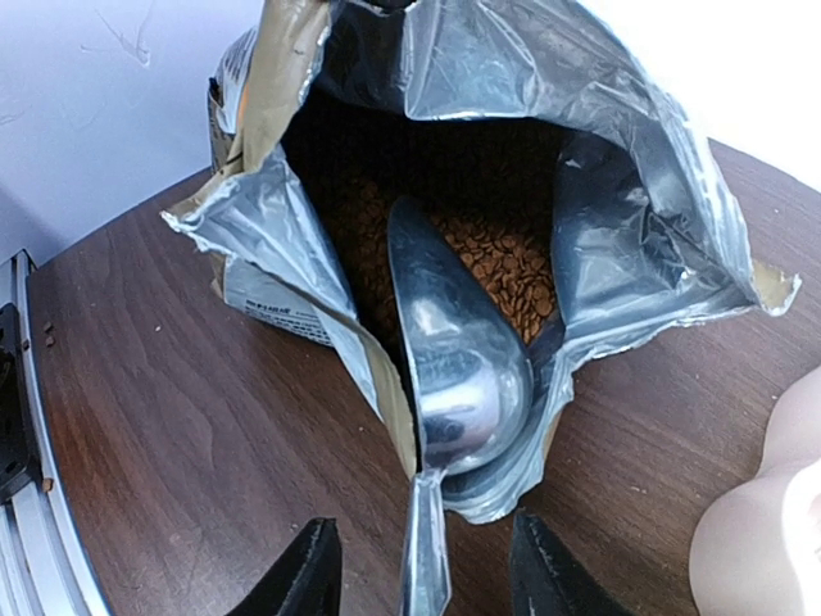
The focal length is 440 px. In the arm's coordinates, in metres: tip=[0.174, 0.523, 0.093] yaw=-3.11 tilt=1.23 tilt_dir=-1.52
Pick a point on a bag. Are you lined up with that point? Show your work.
Bag: at (648, 243)
Where the gripper would land if lowered straight down: (425, 545)
Offset right in the image ≈ 0.084 m
Offset up in the image ≈ 0.087 m
Image right, in the arm's axes = (cos(yaw), sin(yaw)) = (cos(-3.11), sin(-3.11)) = (-1.000, -0.032)
Image up, in the arm's axes = (-sin(yaw), cos(yaw)) = (0.032, -1.000)
Move = offset right · image right + offset up · image up = 0.084 · (-1.000, -0.032) + 0.087 · (0.032, -1.000) = (-0.081, -0.090) m
New position = tip + move = (0.174, 0.523) + (-0.081, -0.090) = (0.093, 0.433) m
Distance to move = √((-0.081)² + (-0.090)²) = 0.121 m
Lined up (within 0.02 m)? 0.121 ≥ 0.02, so no
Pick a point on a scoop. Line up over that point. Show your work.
Scoop: at (468, 372)
Where the gripper would land if lowered straight down: (425, 545)
Offset right in the image ≈ 0.013 m
Offset up in the image ≈ 0.043 m
Image right, in the arm's axes = (cos(yaw), sin(yaw)) = (cos(-3.11), sin(-3.11)) = (-1.000, -0.032)
Image up, in the arm's axes = (-sin(yaw), cos(yaw)) = (0.032, -1.000)
Move = offset right · image right + offset up · image up = 0.013 · (-1.000, -0.032) + 0.043 · (0.032, -1.000) = (-0.012, -0.043) m
New position = tip + move = (0.174, 0.523) + (-0.012, -0.043) = (0.162, 0.480) m
Distance to move = √((-0.012)² + (-0.043)²) = 0.045 m
Lined up already (within 0.02 m)? 0.045 ≥ 0.02, so no
